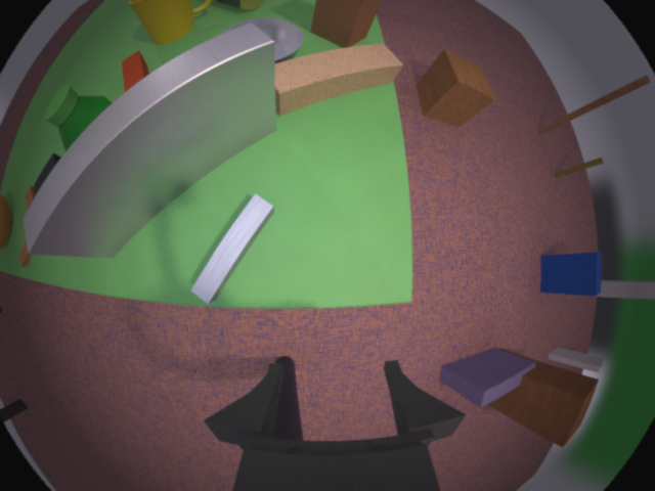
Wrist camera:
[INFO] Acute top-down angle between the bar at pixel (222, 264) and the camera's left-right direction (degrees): 56 degrees
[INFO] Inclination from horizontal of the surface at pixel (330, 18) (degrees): 90 degrees
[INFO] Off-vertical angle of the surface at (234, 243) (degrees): 90 degrees
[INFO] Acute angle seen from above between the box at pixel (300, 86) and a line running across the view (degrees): 30 degrees
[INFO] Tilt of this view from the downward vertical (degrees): 11 degrees
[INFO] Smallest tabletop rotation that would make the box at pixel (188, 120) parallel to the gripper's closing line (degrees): 35 degrees
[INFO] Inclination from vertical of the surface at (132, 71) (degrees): 90 degrees
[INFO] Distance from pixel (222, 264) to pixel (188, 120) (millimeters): 115 mm
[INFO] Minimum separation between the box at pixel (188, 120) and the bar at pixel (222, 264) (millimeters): 55 mm
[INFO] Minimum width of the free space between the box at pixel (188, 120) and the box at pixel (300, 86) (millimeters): 13 mm
